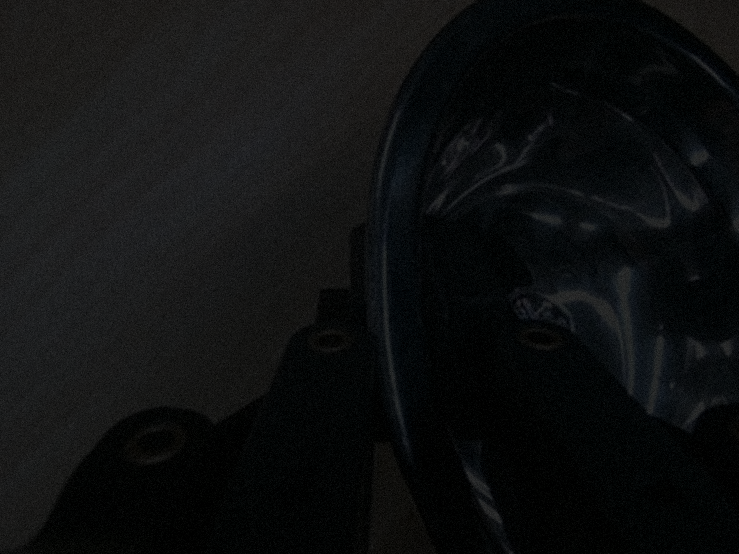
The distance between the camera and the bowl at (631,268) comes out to 16.5 centimeters.
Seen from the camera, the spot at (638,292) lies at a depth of 16.4 centimeters.
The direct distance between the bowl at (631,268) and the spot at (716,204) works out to 3.4 centimeters.
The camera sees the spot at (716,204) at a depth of 16.3 centimeters.
